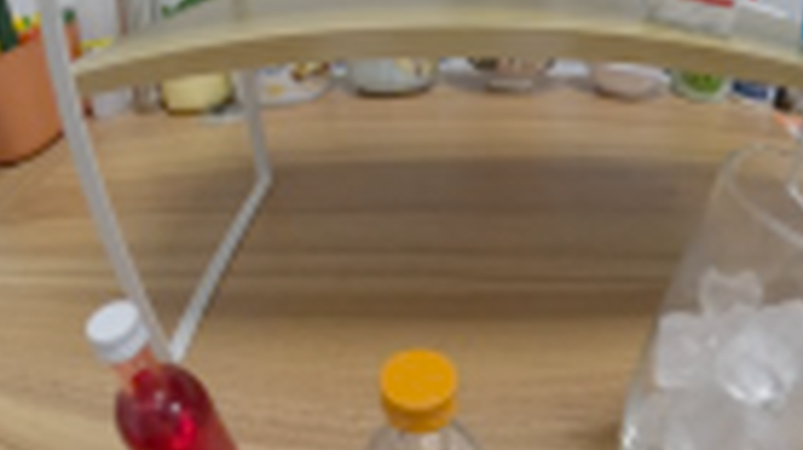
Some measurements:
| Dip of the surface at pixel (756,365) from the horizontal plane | 87 degrees |
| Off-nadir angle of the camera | 57 degrees |
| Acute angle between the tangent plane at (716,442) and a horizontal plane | 83 degrees |
